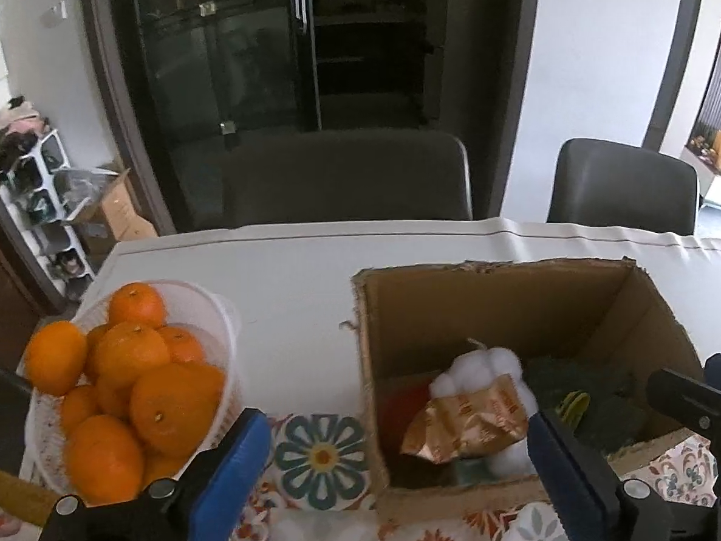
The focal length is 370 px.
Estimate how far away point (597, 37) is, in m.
0.893
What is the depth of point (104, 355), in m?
0.238
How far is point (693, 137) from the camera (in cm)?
180.2
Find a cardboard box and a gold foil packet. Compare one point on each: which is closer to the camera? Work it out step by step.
Cardboard box: at (593, 310), depth ≈ 30.5 cm
Gold foil packet: at (481, 422), depth ≈ 22.5 cm
Compare the depths: 22.5 < 30.5
Closer: gold foil packet
